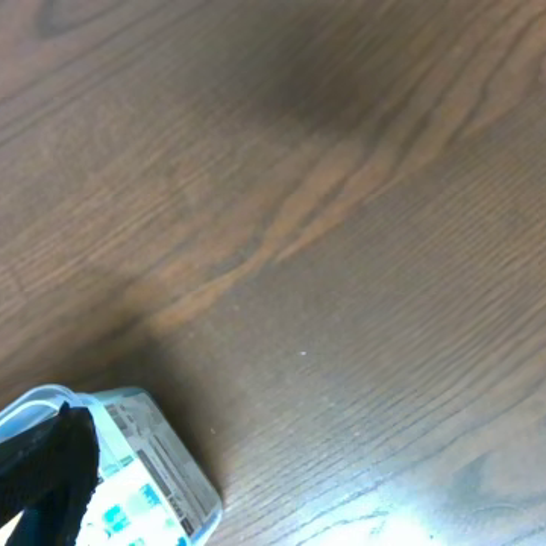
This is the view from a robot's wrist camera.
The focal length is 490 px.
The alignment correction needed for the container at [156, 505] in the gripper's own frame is 0.104 m to the left and 0.163 m down.
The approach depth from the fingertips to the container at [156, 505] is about 0.123 m.
